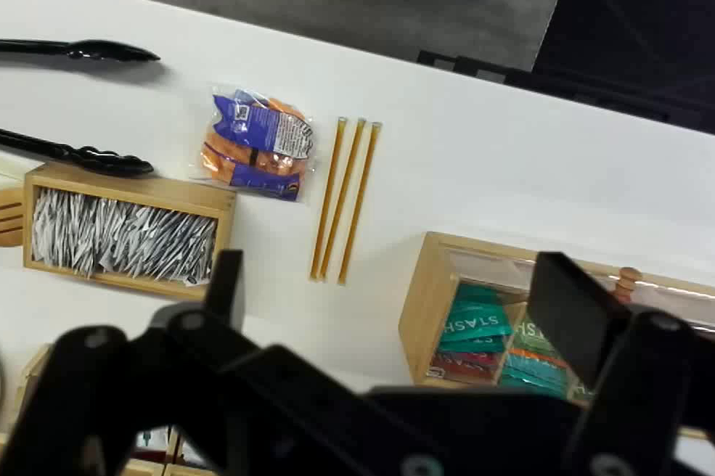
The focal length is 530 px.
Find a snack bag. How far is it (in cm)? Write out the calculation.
Position in the image: (257, 146)
Opposite edges: (205, 131), (311, 156)
Apparent size = √((311 - 205)² + (156 - 131)²) = 109 px
Physical size ≈ 9.6 cm
Distance = focal length · physical size / apparent size = 530 · 9.6 / 109 = 46.7 cm
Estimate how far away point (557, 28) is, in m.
1.201
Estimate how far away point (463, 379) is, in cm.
46.7
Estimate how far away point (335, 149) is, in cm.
49.1
